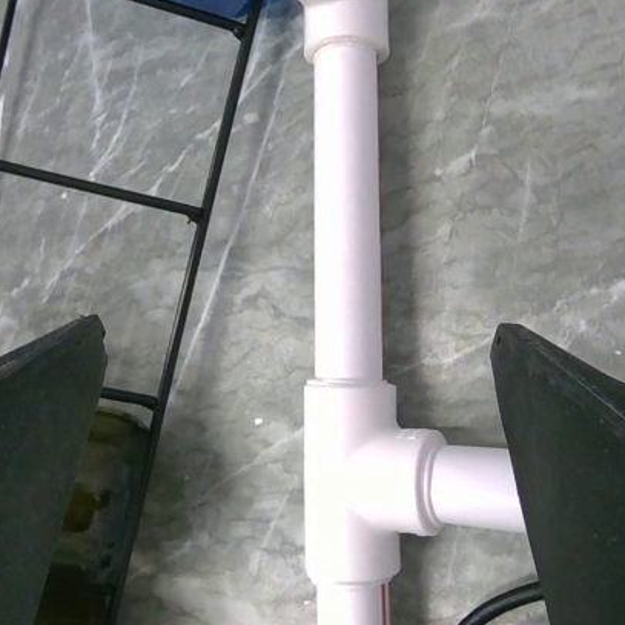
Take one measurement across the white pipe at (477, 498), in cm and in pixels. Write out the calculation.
Actual span: about 2.4 cm
Opposite edges: (476, 528), (481, 448)
Span in pixels = sqrt((481 - 476)^2 + (528 - 448)^2) = 80 px
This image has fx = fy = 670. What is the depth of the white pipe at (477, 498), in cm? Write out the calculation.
Distance from the camera = focal length * actual span / span in pixels = 670 * 2.4 / 80 = 20.1 cm
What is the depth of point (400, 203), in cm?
26.4
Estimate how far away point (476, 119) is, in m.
0.252
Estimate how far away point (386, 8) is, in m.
0.263
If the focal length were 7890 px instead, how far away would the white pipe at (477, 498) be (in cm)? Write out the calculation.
Distance from the camera = focal length * actual span / span in pixels = 7890 * 2.4 / 80 = 236.7 cm
